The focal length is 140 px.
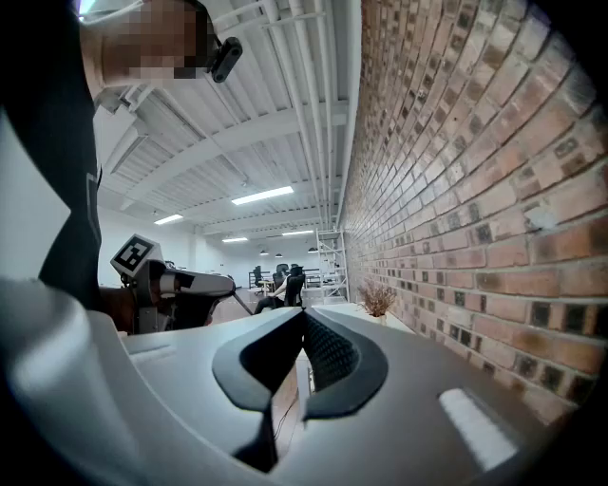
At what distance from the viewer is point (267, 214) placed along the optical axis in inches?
184.37

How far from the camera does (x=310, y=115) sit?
131.8 cm

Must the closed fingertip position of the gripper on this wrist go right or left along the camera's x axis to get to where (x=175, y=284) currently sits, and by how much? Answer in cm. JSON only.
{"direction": "left", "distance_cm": 16.9}

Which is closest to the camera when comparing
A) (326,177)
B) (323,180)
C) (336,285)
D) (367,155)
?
(367,155)

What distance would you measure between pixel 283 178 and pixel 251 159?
2.808 ft

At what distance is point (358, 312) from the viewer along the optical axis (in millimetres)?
976

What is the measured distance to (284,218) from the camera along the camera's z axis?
4623 millimetres

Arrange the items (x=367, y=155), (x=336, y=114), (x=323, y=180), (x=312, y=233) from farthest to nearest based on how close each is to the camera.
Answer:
(x=312, y=233) > (x=323, y=180) > (x=336, y=114) > (x=367, y=155)

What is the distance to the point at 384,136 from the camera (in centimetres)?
66.4

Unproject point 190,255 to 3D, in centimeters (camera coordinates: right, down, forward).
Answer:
(-430.3, 58.6, 452.6)

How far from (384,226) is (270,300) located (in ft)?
7.635

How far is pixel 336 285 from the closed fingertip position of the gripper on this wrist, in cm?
340.7

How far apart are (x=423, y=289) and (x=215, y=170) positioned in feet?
10.899

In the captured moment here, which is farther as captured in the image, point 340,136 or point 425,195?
point 340,136

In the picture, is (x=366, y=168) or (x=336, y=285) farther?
(x=336, y=285)

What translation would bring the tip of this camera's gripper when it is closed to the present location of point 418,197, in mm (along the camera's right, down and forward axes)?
(480, -230, 391)

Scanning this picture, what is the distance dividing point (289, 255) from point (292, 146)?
143.94 inches

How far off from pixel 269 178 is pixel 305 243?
8.960ft

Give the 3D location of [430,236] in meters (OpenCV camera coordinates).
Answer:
(0.481, -0.013, 0.449)

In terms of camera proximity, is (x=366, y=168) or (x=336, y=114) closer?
(x=366, y=168)

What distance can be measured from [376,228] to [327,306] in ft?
2.691

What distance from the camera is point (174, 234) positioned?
398.2 cm

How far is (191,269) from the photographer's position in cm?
449.4

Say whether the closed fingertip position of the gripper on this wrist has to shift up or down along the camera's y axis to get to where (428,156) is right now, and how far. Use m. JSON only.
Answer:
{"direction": "up", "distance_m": 0.354}

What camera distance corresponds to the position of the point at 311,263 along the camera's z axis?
5024 mm

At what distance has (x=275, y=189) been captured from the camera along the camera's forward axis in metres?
2.229

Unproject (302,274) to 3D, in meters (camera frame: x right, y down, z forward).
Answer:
(-0.053, 0.640, 2.604)
